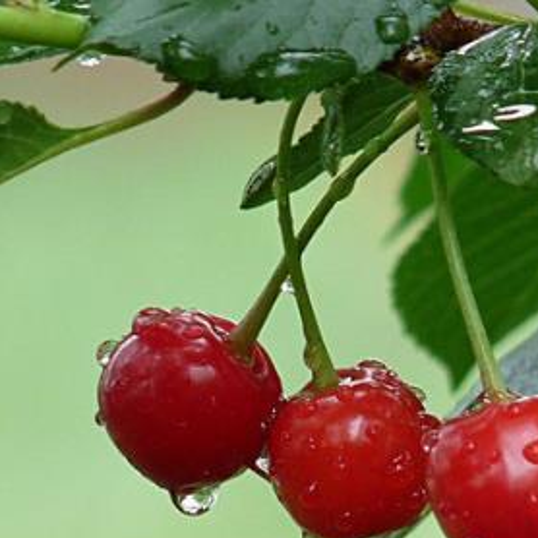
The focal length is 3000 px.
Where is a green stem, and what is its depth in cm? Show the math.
Position in the image: (455, 258)
Opposite edges: (420, 91), (494, 397)
Size in the image = sqrt((494 - 420)^2 + (397 - 91)^2) = 315 px
Physical size: about 3.3 cm
Distance from the camera = focal length * physical size / size in the image = 3000 * 3.3 / 315 = 31.4 cm
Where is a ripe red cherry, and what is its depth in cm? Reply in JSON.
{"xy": [521, 490], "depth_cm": 29.8}
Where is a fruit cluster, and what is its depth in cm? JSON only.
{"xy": [358, 451], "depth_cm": 31.3}
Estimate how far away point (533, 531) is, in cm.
29.6
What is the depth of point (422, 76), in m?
0.316
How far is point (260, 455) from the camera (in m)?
0.326
